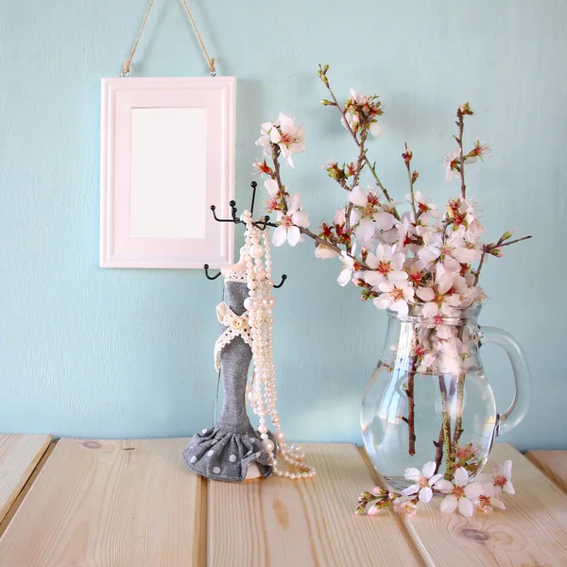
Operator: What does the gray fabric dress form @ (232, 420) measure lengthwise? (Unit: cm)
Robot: 21.9 cm or so.
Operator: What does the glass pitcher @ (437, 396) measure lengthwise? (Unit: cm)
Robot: 20.7 cm or so.
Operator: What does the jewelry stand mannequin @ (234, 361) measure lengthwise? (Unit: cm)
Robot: 32.6 cm or so.
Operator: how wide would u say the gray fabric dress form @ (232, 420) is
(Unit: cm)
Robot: Around 8.6 cm across.
